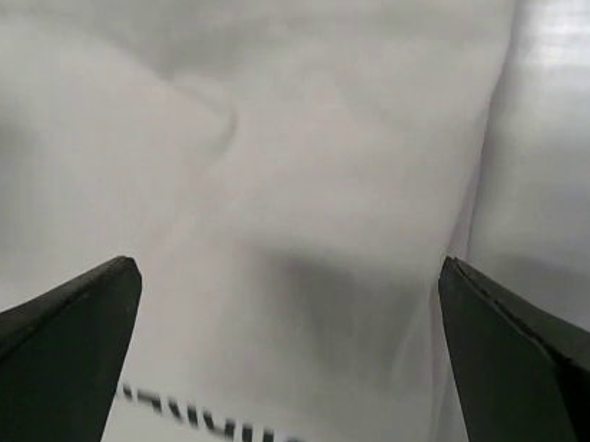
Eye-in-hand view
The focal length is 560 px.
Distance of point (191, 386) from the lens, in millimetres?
Approximately 261 millimetres.
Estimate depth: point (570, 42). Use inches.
It's 6.8 inches away.
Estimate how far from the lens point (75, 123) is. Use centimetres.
About 25.8 centimetres from the camera.
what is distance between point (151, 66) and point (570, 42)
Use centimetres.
I'd say 16.0 centimetres.
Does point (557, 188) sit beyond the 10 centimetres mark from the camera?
yes
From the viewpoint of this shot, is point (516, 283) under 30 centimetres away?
yes
